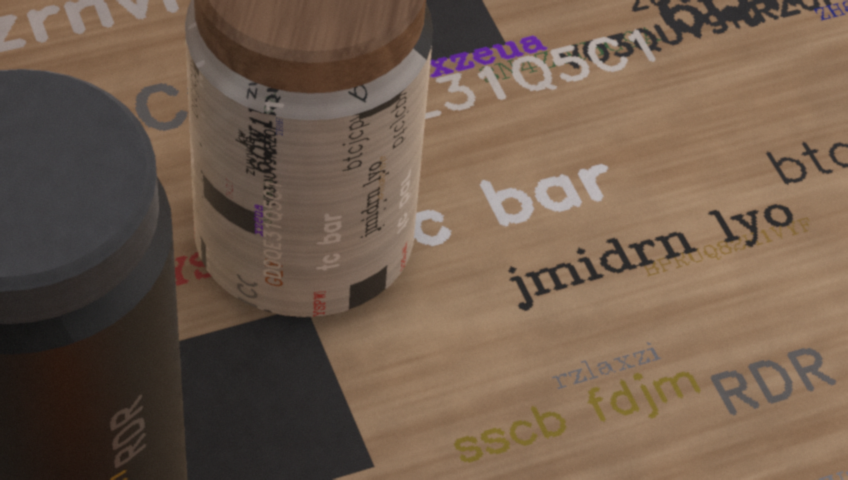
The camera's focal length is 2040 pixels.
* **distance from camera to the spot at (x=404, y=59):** 512 millimetres
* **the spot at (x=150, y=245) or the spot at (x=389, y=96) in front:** the spot at (x=150, y=245)
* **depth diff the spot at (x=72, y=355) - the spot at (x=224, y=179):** -116 millimetres
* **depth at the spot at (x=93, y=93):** 429 millimetres
